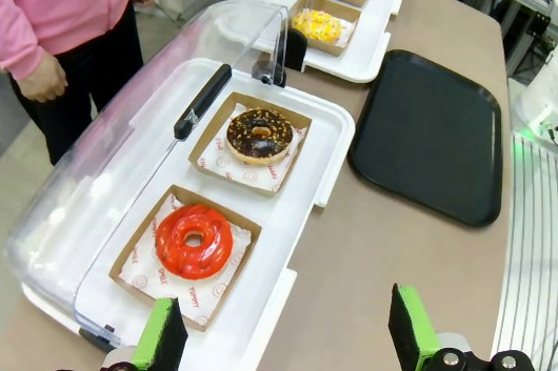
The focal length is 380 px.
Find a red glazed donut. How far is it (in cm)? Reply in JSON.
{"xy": [190, 262], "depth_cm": 41.9}
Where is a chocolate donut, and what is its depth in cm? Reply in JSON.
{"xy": [258, 134], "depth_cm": 53.2}
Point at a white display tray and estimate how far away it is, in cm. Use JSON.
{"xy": [358, 64], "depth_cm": 66.4}
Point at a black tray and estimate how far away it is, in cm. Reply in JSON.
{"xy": [429, 139], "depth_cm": 59.3}
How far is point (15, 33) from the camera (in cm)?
55.2
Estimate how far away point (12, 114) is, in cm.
171.5
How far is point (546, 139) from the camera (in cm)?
78.9
